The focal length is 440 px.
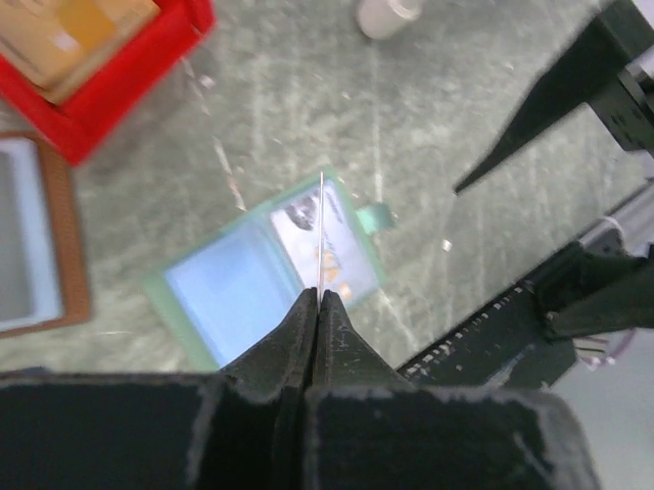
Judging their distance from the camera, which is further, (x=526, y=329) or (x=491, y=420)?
(x=526, y=329)

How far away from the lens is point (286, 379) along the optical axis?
77 mm

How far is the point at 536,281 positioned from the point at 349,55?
1.008 ft

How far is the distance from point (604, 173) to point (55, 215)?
60.8 cm

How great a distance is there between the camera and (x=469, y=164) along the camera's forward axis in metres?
0.423

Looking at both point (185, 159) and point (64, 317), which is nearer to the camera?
point (64, 317)

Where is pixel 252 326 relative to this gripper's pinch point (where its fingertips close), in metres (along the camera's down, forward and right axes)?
(0.036, 0.147, -0.048)

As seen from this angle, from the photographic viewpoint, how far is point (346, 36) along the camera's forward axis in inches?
13.86

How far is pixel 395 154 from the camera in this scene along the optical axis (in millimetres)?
374

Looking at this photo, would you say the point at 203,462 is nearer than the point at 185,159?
Yes

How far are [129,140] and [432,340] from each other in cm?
28.7

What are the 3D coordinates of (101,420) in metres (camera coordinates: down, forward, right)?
(0.013, 0.032, -0.016)

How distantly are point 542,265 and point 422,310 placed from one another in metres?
0.188

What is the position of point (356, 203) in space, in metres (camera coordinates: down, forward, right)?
(-0.033, 0.351, 0.023)

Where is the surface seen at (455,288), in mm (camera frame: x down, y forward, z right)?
(40, 407, 120)

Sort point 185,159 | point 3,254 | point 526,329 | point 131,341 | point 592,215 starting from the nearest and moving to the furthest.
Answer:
1. point 3,254
2. point 131,341
3. point 185,159
4. point 526,329
5. point 592,215

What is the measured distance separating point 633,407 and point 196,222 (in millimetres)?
626

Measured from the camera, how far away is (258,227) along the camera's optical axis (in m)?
0.300

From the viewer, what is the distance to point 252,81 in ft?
1.013

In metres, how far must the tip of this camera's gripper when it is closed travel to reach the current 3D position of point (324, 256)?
0.175

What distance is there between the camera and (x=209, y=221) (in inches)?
11.46

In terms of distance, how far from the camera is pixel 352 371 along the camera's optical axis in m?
0.081

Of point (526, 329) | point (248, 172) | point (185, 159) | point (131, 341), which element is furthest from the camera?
point (526, 329)

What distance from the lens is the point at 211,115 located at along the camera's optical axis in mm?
292

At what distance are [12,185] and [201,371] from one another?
14.8 centimetres

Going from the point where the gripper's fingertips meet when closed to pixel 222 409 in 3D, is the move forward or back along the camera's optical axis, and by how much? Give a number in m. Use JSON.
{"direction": "back", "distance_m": 0.113}

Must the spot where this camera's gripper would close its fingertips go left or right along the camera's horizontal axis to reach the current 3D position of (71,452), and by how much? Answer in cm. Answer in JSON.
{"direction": "left", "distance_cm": 1.7}
